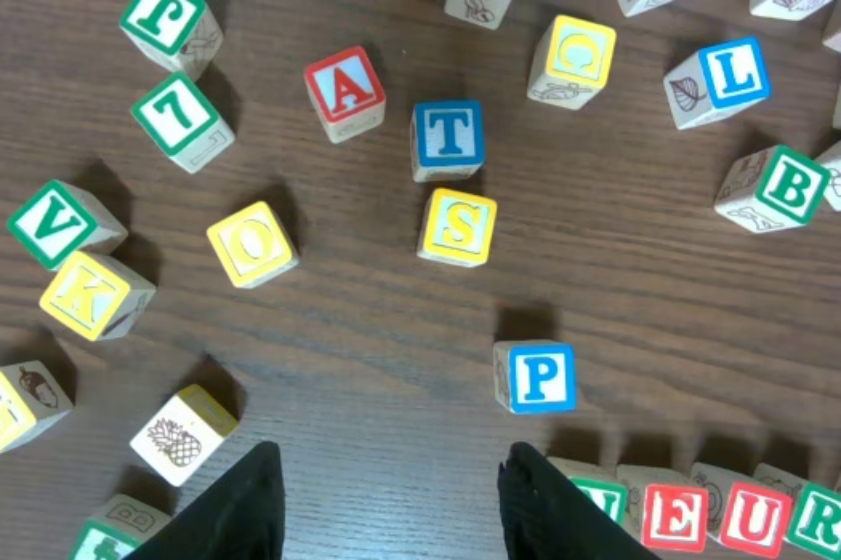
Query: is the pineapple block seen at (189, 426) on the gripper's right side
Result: No.
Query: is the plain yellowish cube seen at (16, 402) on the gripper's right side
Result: No.
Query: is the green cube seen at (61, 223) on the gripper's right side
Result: No.
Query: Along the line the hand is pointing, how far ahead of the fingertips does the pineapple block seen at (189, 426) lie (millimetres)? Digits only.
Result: 107
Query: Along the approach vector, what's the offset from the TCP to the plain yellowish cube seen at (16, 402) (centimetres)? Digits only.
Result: 10.8
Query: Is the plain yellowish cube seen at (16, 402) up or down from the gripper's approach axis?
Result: down
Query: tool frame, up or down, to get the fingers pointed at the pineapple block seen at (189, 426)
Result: down
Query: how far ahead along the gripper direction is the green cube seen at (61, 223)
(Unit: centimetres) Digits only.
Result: 14.6
